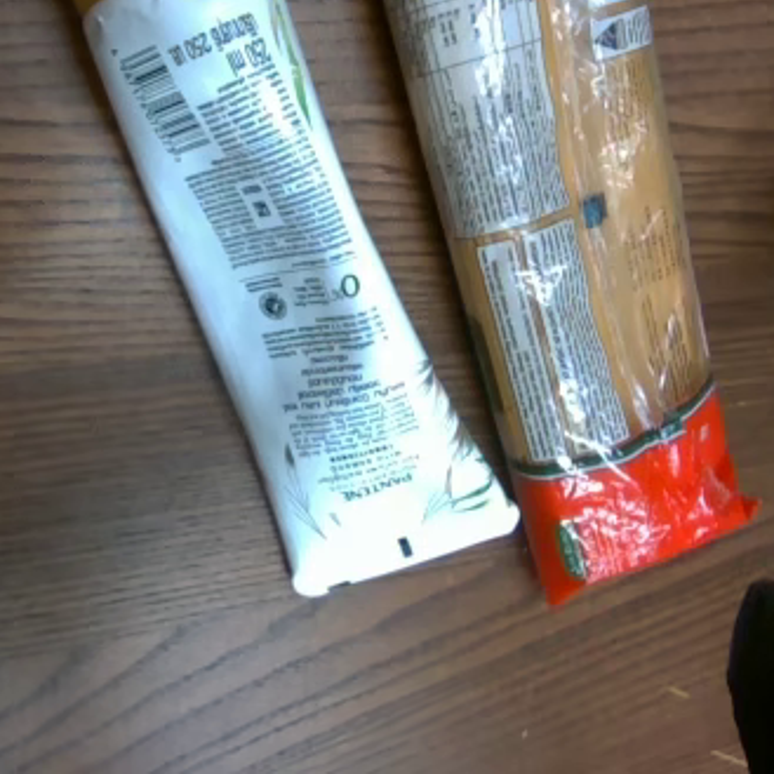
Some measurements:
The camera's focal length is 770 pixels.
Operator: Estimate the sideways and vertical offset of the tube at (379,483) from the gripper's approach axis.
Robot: 18mm to the right, then 60mm down
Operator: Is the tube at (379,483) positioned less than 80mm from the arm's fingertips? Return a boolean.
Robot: False
